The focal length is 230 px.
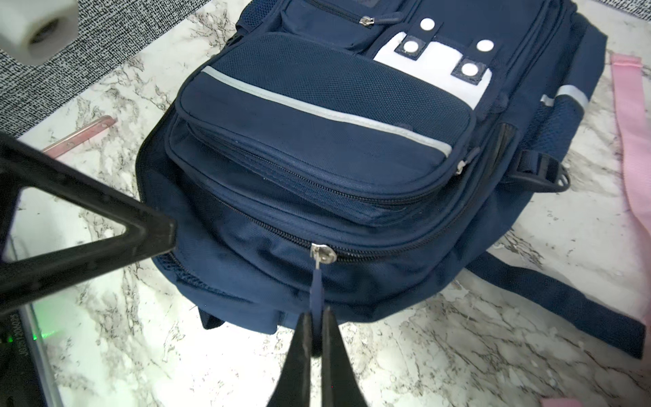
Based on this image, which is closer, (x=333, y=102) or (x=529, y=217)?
(x=333, y=102)

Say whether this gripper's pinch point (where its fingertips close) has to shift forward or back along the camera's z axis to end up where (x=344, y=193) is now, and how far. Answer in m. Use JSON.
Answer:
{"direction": "forward", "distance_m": 0.035}

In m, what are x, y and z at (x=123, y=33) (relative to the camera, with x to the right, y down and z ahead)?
(-0.301, -0.239, 0.349)

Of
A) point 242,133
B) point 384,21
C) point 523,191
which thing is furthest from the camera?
point 384,21

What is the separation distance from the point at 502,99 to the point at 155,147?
278 millimetres

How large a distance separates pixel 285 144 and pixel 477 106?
14.2 cm

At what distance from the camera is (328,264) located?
0.138 m

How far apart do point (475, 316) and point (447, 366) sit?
45 mm

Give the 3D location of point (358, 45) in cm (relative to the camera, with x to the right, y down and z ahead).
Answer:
(3.5, -12.9, 20.4)

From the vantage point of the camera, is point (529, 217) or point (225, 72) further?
point (529, 217)

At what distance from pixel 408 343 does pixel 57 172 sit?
231 mm

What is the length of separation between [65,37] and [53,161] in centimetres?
6.5

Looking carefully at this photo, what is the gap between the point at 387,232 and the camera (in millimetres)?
132

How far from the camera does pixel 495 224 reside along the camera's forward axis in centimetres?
17.0

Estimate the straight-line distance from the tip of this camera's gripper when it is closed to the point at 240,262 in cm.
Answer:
7.7

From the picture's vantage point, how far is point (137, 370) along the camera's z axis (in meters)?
0.205

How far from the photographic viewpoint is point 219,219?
0.158m

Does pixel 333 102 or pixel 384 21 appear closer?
pixel 333 102

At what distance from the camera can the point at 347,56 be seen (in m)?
0.174

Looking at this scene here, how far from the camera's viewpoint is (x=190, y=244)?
152 millimetres

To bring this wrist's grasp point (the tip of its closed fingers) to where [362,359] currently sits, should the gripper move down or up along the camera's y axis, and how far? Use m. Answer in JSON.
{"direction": "down", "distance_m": 0.072}

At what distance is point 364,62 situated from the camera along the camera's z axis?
0.168 metres

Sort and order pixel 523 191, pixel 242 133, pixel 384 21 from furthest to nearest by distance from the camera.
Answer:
pixel 384 21
pixel 523 191
pixel 242 133

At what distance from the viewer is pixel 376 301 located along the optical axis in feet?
0.512

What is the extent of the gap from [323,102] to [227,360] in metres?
0.215

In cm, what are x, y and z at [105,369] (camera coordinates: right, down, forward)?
(-19.6, 14.5, 20.9)

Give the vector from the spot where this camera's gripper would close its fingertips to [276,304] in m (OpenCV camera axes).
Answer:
(-0.028, 0.011, 0.051)
